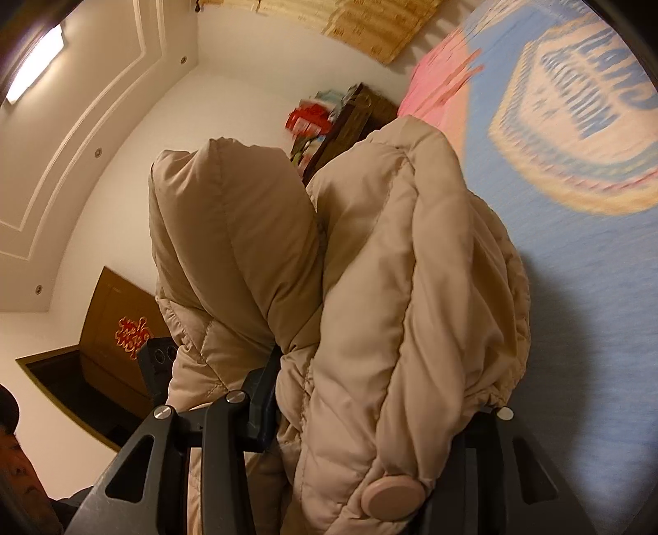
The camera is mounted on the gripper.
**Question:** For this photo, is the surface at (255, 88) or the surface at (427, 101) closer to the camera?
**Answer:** Pretty sure it's the surface at (427, 101).

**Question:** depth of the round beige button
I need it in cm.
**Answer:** About 4.8 cm from the camera.

